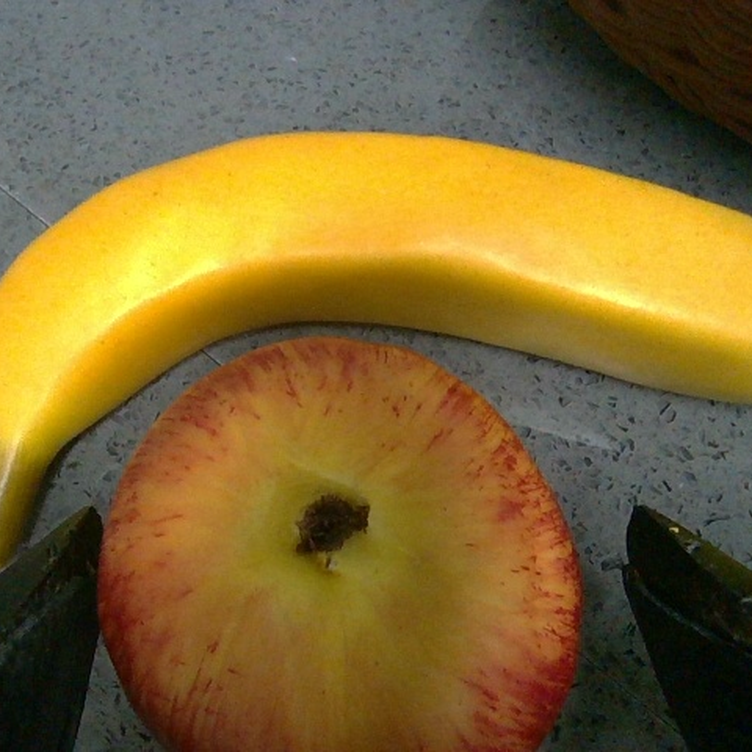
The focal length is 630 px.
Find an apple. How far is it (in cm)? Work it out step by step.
Pixel: (340, 567)
Opposite edges: (104, 544), (572, 544)
Apparent span = 572 - 104 = 468 px
Real span ≈ 5.9 cm
Distance from the camera = focal length · real span / apparent span = 630 · 5.9 / 468 = 7.9 cm
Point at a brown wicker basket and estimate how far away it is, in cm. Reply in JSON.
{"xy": [724, 55], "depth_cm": 14.5}
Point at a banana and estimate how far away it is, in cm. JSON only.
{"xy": [633, 281], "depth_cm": 11.6}
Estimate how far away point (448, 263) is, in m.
0.120
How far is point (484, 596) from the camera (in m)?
0.072
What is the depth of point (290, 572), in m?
0.073
